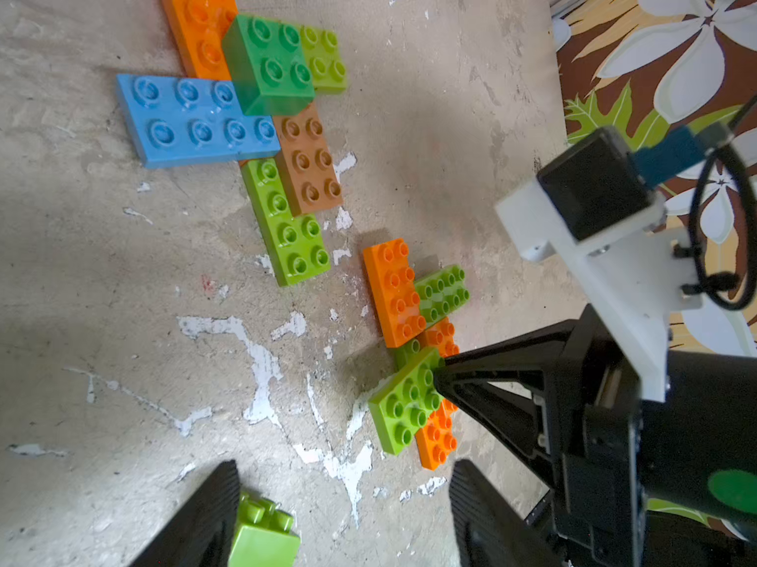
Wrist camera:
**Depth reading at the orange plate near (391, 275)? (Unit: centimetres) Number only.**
21.2

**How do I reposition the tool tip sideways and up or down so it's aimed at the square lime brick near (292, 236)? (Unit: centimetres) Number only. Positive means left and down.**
[3.1, -3.2]

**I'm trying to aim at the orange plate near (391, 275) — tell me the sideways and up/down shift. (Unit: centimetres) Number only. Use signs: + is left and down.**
[-2.7, -0.1]

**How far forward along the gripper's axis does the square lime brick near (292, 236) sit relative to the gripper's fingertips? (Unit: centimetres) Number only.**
11.0

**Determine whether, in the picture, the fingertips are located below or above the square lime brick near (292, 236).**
below

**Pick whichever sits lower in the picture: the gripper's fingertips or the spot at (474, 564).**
the spot at (474, 564)

